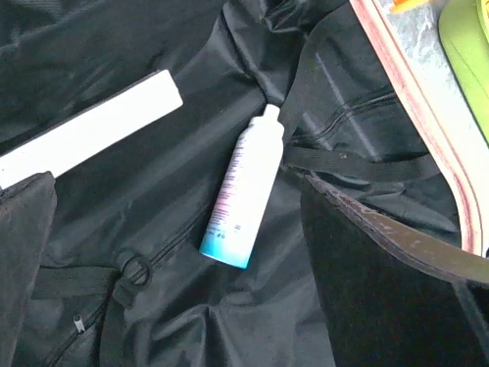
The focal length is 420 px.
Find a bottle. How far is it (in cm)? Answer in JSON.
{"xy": [238, 210], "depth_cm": 37.4}
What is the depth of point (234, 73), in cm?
42.5
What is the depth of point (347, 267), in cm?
10.4
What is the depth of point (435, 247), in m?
0.085
